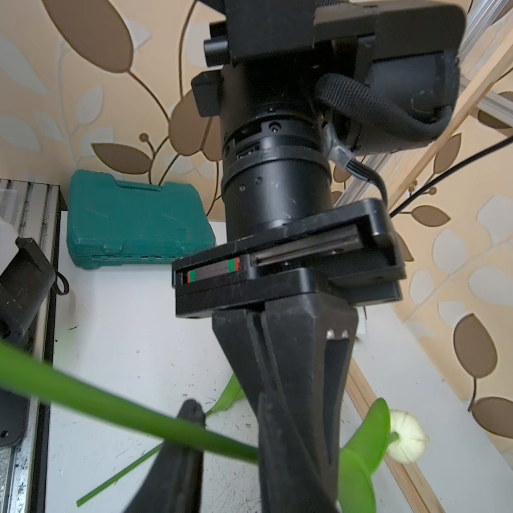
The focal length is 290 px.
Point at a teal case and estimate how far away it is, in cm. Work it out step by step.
Pixel: (131, 223)
Edge pixels: (68, 218), (209, 226)
Size in pixels = √((209 − 68)² + (226 − 218)²) = 141 px
Real size ≈ 24.5 cm
Distance from the camera = focal length × real size / size in pixels = 290 × 24.5 / 141 = 50.4 cm
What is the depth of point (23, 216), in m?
0.486
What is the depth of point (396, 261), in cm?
11.2
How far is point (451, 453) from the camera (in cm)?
47.3
